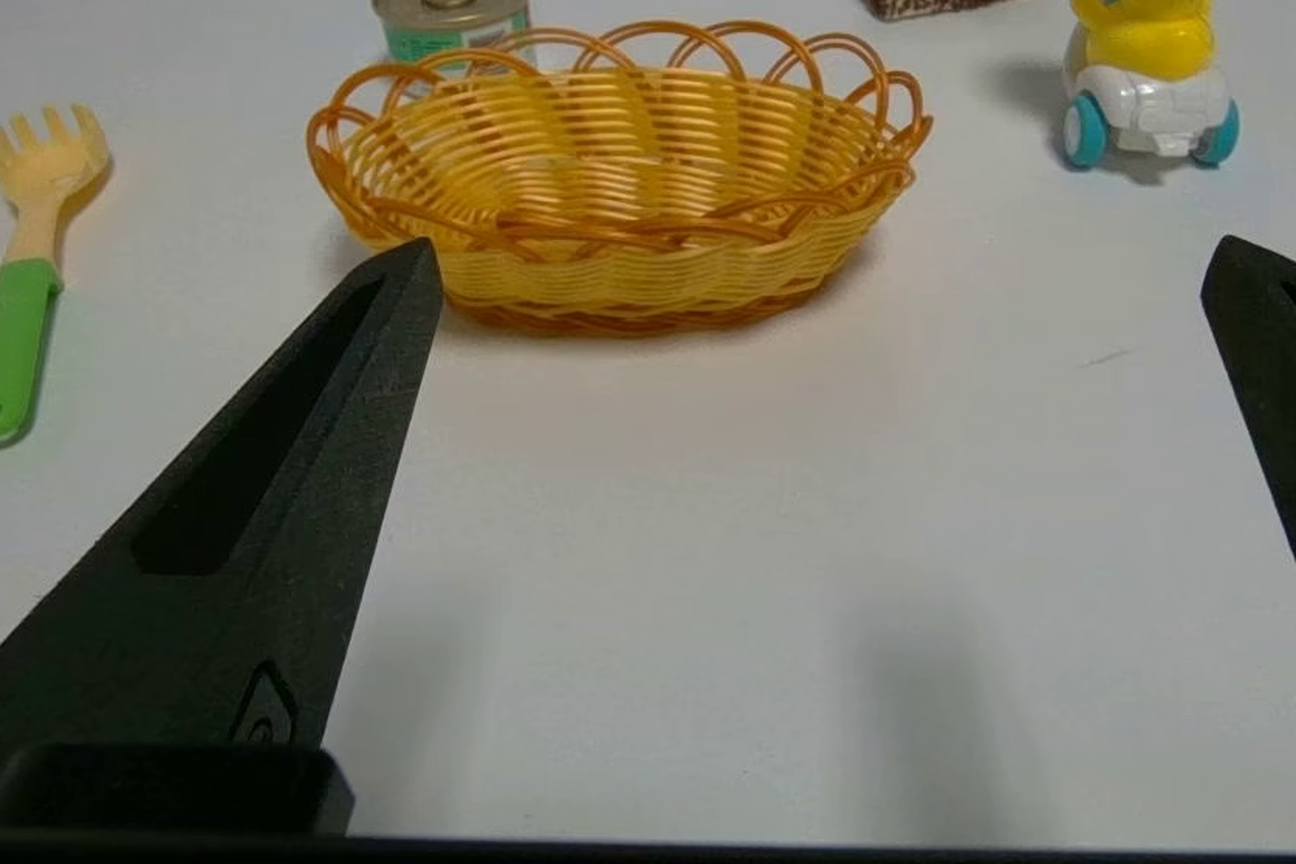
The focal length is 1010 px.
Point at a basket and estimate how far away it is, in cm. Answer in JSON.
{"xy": [756, 169], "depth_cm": 33.5}
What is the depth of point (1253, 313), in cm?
10.6
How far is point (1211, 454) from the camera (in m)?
0.260
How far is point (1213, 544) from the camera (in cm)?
23.7
